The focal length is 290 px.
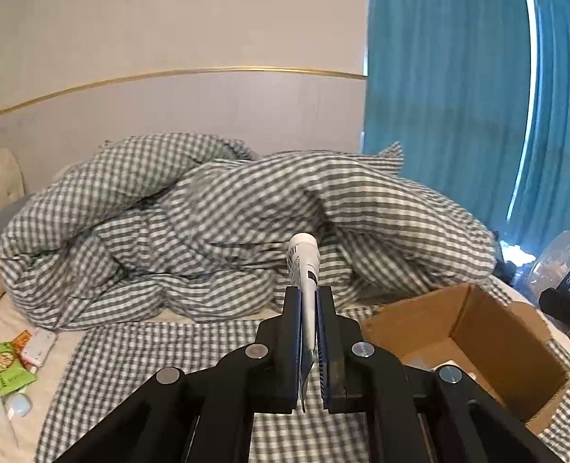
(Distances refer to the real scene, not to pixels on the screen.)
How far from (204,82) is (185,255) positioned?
0.959 m

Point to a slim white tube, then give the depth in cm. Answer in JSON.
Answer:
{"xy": [305, 266], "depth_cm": 12.9}

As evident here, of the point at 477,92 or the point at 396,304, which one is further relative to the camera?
the point at 477,92

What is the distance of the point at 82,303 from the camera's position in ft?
1.669

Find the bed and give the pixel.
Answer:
(1, 453)

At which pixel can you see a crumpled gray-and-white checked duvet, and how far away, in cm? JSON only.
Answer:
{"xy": [204, 219], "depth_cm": 53.2}

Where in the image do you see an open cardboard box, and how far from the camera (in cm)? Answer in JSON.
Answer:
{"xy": [501, 337], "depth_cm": 37.3}

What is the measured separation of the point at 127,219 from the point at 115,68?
1.019 meters

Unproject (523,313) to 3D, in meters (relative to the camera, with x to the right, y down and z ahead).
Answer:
(0.395, 0.144, 0.343)

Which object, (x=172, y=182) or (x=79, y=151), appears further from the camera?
(x=79, y=151)

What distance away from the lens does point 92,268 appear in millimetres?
520

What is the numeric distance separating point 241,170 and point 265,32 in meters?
0.993

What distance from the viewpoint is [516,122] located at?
154.9 centimetres

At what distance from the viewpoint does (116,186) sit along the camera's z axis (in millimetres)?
482

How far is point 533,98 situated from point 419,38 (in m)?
1.249

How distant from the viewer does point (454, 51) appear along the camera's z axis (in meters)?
1.284

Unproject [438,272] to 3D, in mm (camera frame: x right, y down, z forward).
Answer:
(273, 76, 460)

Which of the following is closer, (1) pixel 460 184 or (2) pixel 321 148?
(2) pixel 321 148

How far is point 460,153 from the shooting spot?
63.87 inches

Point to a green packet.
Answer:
(8, 361)

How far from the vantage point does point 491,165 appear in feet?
5.577

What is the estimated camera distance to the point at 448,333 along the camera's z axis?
1.649 ft

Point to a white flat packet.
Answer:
[37, 344]
